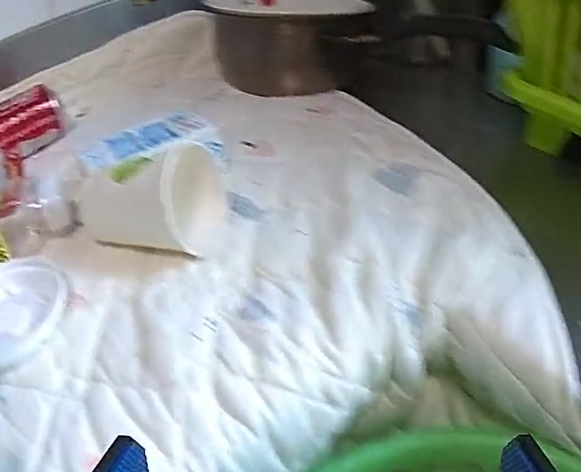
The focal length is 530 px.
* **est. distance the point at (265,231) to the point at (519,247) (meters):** 0.173
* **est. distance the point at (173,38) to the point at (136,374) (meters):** 0.519
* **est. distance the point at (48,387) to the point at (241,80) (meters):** 0.401
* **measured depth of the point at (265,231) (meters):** 0.363
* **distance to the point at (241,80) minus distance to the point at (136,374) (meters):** 0.295
